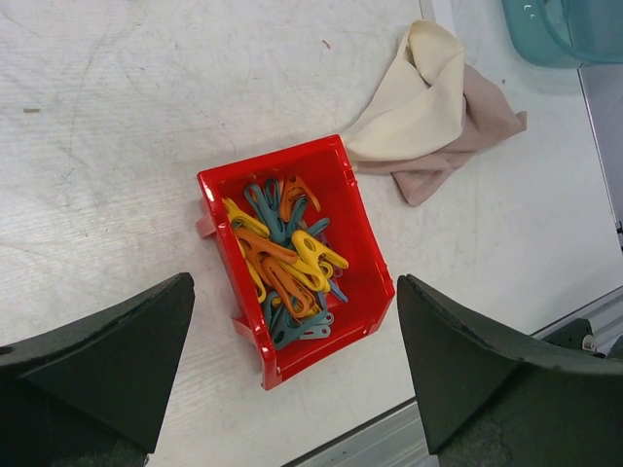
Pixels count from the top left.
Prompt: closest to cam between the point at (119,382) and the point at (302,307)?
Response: The point at (119,382) is nearer the lens.

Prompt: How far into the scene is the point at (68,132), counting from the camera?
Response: Roughly 30.1 cm from the viewpoint.

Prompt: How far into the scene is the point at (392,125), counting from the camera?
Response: 37.9 cm, roughly.

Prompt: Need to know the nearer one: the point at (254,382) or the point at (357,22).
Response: The closer one is the point at (254,382).

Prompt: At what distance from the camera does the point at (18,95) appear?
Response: The depth is 29.0 cm.

